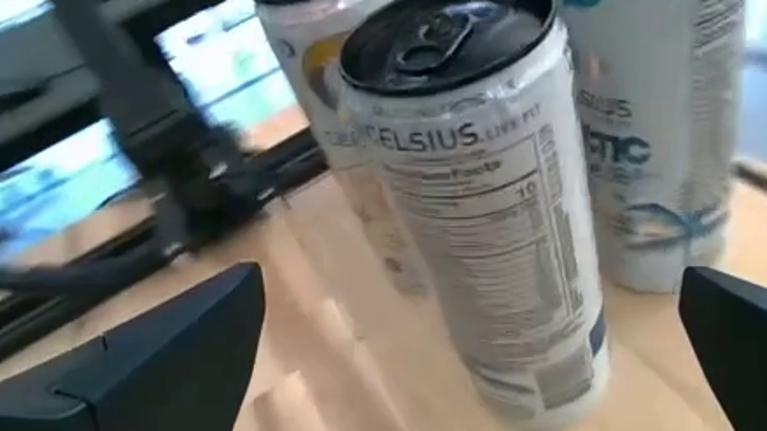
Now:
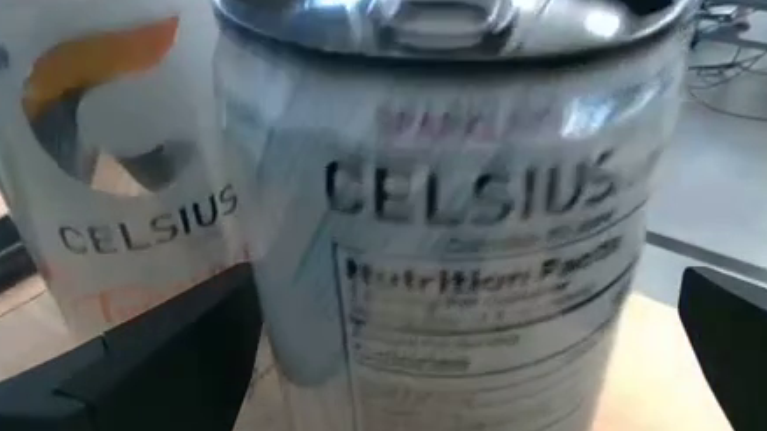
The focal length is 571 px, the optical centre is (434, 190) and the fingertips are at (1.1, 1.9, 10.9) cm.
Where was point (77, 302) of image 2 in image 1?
[338, 171]
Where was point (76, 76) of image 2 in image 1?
[321, 58]
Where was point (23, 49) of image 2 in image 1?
[299, 47]
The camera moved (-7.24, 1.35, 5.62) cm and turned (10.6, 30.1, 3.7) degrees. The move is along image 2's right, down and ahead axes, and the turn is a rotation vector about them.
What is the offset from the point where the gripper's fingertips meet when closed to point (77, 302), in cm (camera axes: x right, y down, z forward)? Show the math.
Same point in image 1: (338, 171)
Lens distortion: small
Corrected for the turn = (338, 171) rotated by (-10.6, -30.1, -3.7) degrees = (-42, 310)
Disparity in x = -42 − 77 = -119 px
Pixels from centre = -42 − 434 = -476 px
Depth = (focal length × move right − pixels from centre × move ahead) ÷ disparity = (571 × (-7.24) − (-476) × 5.62) ÷ (-119) = (-4134.04 − (-2675.12)) ÷ (-119) = -1458.92 ÷ (-119) = 12.3 cm
Right of the camera = (x − centre x) × depth ÷ focal length = (77 − 434) × 12.3 ÷ 571 = -7.7 cm
Down from the camera = (y − centre y) × depth ÷ focal length = (302 − 190) × 12.3 ÷ 571 = 2.4 cm
From the fingertips = (right, down, depth) − fingertips = (-7.7, 2.4, 12.3) − (1.1, 1.9, 10.9) = (-8.8, 0.5, 1.4) cm
Between the fingers? no
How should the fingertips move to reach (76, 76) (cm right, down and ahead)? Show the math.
Same point in image 1: (321, 58)
Lens distortion: small
Corrected for the turn = (321, 58) rotated by (-10.6, -30.1, -3.7) degrees = (-66, 167)
Disparity in x = -66 − 76 = -142 px
Pixels from centre = -66 − 434 = -500 px
Depth = (focal length × move right − pixels from centre × move ahead) ÷ disparity = (571 × (-7.24) − (-500) × 5.62) ÷ (-142) = (-4134.04 − (-2810)) ÷ (-142) = -1324.04 ÷ (-142) = 9.3 cm
Right of the camera = (x − centre x) × depth ÷ focal length = (76 − 434) × 9.3 ÷ 571 = -5.8 cm
Down from the camera = (y − centre y) × depth ÷ focal length = (76 − 190) × 9.3 ÷ 571 = -1.9 cm
From the fingertips = (right, down, depth) − fingertips = (-5.8, -1.9, 9.3) − (1.1, 1.9, 10.9) = (-6.9, -3.8, -1.6) cm
Between the fingers? no
